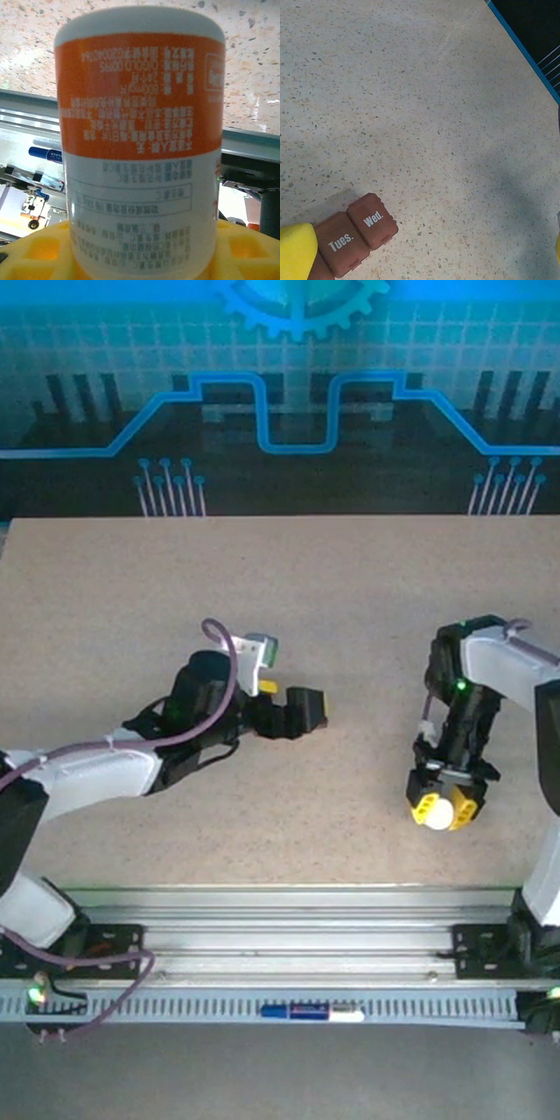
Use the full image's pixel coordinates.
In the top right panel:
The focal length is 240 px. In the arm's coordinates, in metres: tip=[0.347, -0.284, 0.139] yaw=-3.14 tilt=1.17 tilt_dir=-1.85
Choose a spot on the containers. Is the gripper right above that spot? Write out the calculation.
Containers: at (357, 240)
Going straight down, the gripper lands at: (353, 271)
Error right in the image ≈ -0.001 m
Error up in the image ≈ 0.020 m
Image right, in the arm's axes = (cos(yaw), sin(yaw)) = (cos(-3.14), sin(-3.14)) = (-1.000, -0.002)
Image up, in the arm's axes = (-sin(yaw), cos(yaw)) = (0.002, -1.000)
Move = error right × image right + error up × image up = -0.001 × (-1.000, -0.002) + 0.020 × (0.002, -1.000) = (0.001, -0.020) m
Goal = tip + move = (0.347, -0.284) + (0.001, -0.020) = (0.348, -0.304) m
Length of the move = √(0.001² + (-0.020)²) = 0.02002 m
Lined up (within 0.02 m)? 0.02002 ≥ 0.02, so no
